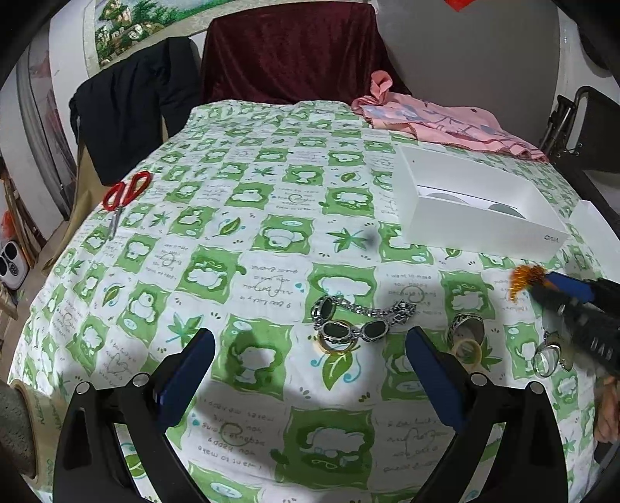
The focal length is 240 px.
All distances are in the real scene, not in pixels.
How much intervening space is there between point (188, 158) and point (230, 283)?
26.6 centimetres

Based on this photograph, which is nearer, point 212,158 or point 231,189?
point 231,189

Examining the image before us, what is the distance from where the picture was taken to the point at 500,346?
0.381 ft

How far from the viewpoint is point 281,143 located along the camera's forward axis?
0.309 metres

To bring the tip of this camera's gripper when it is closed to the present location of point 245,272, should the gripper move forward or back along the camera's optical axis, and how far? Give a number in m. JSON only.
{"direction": "forward", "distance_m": 0.031}

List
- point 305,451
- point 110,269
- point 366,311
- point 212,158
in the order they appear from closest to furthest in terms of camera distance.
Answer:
point 305,451 → point 366,311 → point 110,269 → point 212,158

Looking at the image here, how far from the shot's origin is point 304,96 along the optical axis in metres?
0.470

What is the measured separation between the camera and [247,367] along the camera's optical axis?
120 mm

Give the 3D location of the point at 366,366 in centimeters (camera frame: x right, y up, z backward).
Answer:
(3.0, -5.7, -11.9)

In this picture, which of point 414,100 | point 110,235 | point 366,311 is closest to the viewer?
point 366,311

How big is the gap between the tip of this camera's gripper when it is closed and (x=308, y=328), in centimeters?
0.6

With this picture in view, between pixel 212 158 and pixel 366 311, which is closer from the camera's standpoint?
pixel 366 311

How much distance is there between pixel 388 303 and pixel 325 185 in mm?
139

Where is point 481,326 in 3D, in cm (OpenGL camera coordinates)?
(10.4, -3.9, -11.5)

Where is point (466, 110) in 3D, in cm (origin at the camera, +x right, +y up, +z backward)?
(49.7, 49.0, -52.4)

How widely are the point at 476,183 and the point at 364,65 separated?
1.337 ft

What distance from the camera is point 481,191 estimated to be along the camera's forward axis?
21.3 cm

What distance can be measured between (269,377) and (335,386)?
0.035 metres

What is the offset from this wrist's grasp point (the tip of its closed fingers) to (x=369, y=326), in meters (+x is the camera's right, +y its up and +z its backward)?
(0.035, -0.003, -0.004)

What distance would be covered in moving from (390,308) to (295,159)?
0.700 feet

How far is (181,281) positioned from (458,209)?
20.8 centimetres

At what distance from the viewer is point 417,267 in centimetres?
16.2

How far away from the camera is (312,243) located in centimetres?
17.8

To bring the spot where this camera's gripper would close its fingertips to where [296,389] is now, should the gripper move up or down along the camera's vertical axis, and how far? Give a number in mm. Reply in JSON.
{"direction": "down", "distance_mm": 31}

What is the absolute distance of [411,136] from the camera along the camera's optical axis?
1.087ft

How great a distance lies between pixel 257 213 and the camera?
204mm

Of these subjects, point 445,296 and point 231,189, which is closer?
point 445,296
